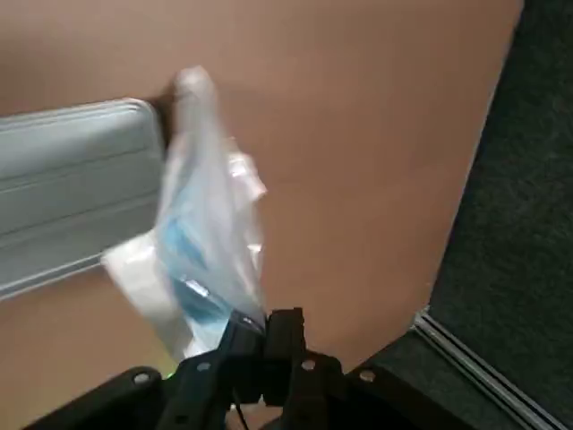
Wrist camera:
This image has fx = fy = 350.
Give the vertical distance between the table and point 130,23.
Approximately 0.0 cm
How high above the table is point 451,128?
Approximately 0.0 cm
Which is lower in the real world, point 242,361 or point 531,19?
Point 531,19
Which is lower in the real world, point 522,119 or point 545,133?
Point 522,119
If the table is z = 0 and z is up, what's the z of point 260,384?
Approximately 23.6 cm
